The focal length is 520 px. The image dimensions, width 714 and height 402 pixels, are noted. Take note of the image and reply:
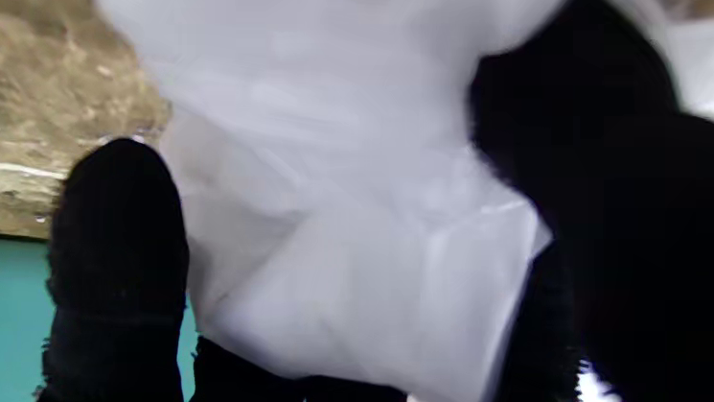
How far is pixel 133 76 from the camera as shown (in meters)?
0.10

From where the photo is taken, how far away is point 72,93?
10.3 centimetres

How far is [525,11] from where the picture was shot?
8.5cm

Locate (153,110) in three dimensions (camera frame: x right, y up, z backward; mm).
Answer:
(-43, 19, -112)

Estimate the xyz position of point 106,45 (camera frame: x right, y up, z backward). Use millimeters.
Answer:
(-42, 26, -89)

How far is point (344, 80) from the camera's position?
0.09 m

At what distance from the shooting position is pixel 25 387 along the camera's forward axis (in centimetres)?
19.5

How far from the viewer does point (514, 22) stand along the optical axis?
3.37 inches

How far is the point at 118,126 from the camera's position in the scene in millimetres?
118

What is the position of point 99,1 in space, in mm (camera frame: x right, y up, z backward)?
(-38, 29, -78)

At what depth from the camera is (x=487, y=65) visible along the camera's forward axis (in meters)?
0.09

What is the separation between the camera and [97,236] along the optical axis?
81mm
